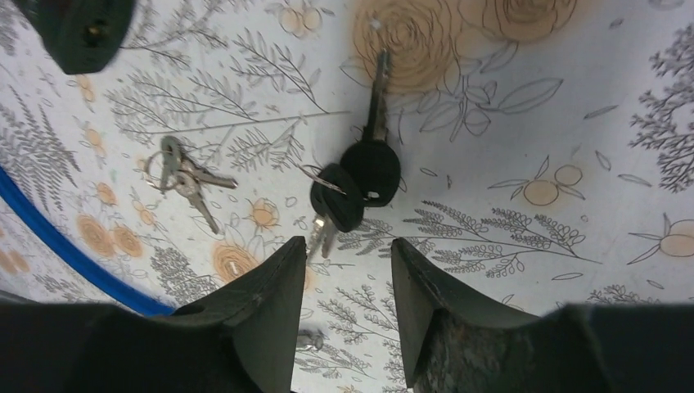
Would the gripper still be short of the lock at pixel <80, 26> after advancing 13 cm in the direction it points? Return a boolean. false
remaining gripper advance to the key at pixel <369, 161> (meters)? around 0.025 m
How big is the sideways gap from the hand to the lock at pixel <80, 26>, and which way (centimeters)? left by 12.0 cm
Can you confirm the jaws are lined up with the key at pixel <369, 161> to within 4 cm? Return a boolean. true
